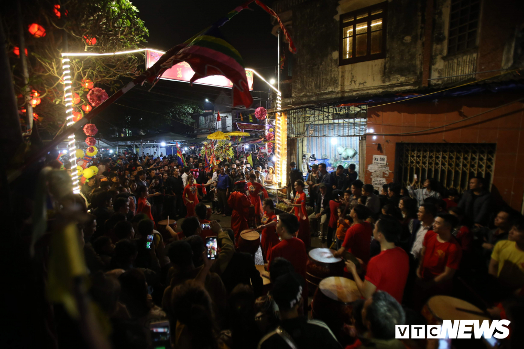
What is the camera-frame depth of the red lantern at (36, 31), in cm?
468.8
